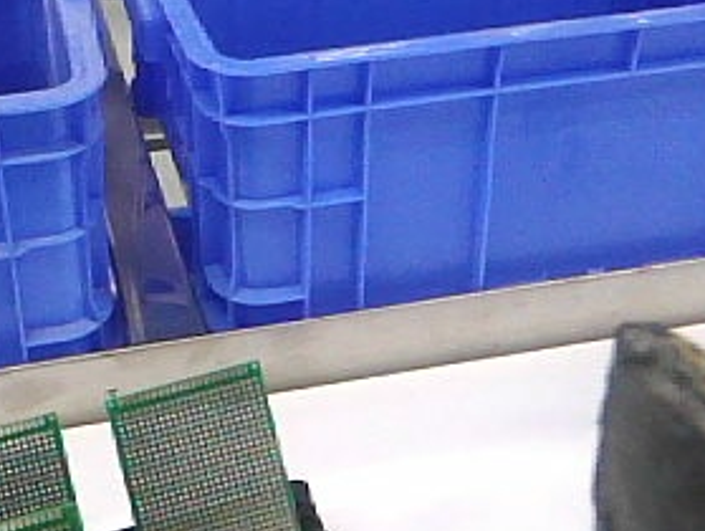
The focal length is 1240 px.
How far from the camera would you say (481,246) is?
0.645 m

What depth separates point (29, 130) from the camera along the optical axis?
528mm

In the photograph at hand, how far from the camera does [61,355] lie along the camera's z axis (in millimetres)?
611

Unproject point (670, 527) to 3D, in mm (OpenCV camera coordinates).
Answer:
(23, 19, 98)

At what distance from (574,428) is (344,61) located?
0.202 m

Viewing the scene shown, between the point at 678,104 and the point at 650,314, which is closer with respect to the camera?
the point at 678,104

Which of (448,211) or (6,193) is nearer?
(6,193)

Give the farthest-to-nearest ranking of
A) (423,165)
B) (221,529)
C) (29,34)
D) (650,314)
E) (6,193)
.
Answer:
(29,34) > (650,314) > (423,165) > (6,193) > (221,529)

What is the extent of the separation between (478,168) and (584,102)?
60 mm

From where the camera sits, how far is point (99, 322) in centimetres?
60.8

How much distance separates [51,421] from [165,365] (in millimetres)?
160

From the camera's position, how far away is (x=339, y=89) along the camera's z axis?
1.854 ft

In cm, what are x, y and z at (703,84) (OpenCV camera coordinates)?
(17.1, -9.0, 62.8)

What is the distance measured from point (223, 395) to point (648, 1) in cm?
59.6

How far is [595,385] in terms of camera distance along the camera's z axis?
25.05 inches

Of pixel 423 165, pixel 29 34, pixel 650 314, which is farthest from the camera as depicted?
pixel 29 34

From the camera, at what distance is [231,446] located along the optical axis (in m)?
0.469

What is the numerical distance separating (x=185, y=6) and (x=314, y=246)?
13.5 cm

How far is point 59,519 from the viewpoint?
0.409 m

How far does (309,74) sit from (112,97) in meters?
0.295

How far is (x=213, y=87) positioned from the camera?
55.3cm

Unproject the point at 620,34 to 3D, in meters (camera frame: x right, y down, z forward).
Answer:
(0.126, -0.109, 0.595)

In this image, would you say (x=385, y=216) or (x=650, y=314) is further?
(x=650, y=314)
